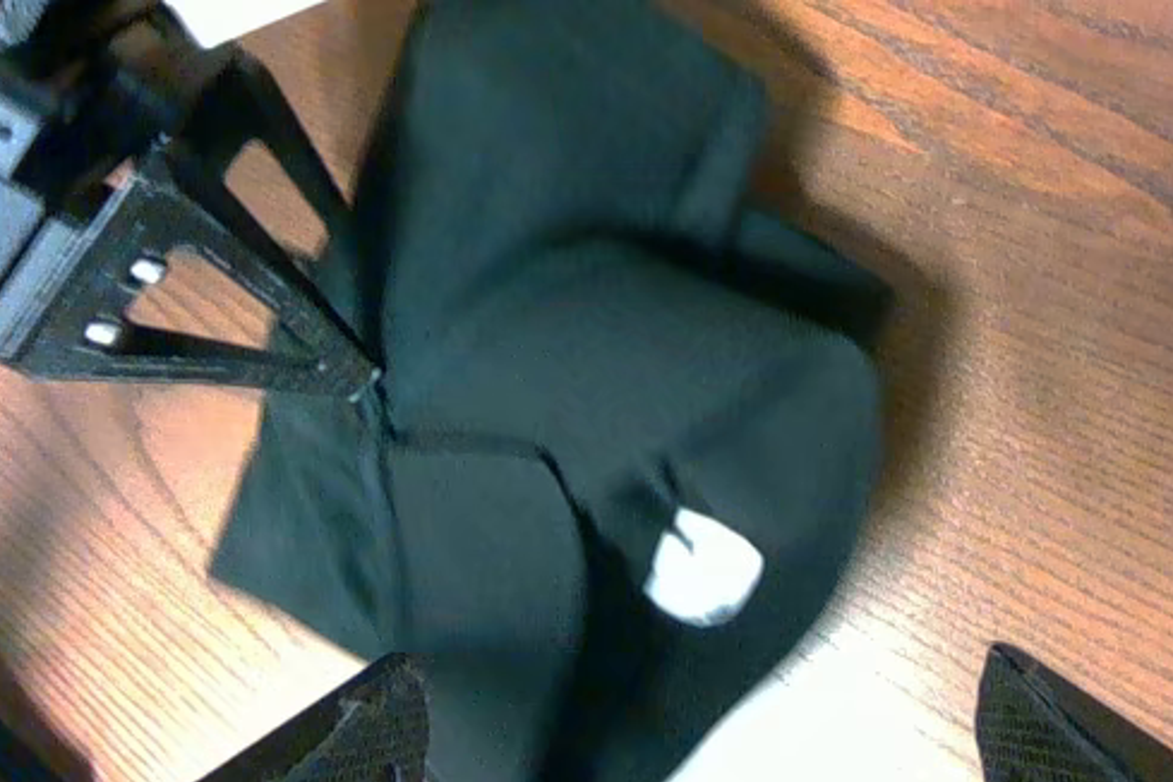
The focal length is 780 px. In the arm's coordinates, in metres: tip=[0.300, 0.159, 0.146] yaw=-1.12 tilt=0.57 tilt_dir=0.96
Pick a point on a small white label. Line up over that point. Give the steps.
Small white label: at (706, 574)
Where the gripper would land: (841, 573)
Gap right in the image ~ -0.041 m
Gap up in the image ~ -0.002 m
Image right, in the arm's axes = (cos(yaw), sin(yaw)) = (cos(-1.12), sin(-1.12)) = (0.436, -0.900)
Image up, in the arm's axes = (-sin(yaw), cos(yaw)) = (0.900, 0.436)
Move = gap right * image right + gap up * image up = -0.041 * (0.436, -0.900) + (-0.002) * (0.900, 0.436) = (-0.020, 0.036) m
Goal = tip + move = (0.300, 0.159) + (-0.020, 0.036) = (0.280, 0.195) m
Distance to move = sqrt((-0.020)**2 + 0.036**2) = 0.041 m
Lined up already (within 0.02 m)? 0.041 >= 0.02, so no
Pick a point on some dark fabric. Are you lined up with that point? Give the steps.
Dark fabric: at (615, 327)
Where the gripper would land: (841, 573)
Gap right in the image ~ -0.062 m
Gap up in the image ~ 0.071 m
Image right, in the arm's axes = (cos(yaw), sin(yaw)) = (cos(-1.12), sin(-1.12)) = (0.436, -0.900)
Image up, in the arm's axes = (-sin(yaw), cos(yaw)) = (0.900, 0.436)
Move = gap right * image right + gap up * image up = -0.062 * (0.436, -0.900) + 0.071 * (0.900, 0.436) = (0.037, 0.087) m
Goal = tip + move = (0.300, 0.159) + (0.037, 0.087) = (0.337, 0.246) m
Distance to move = sqrt(0.037**2 + 0.087**2) = 0.095 m
Lined up (within 0.02 m)? 0.095 >= 0.02, so no
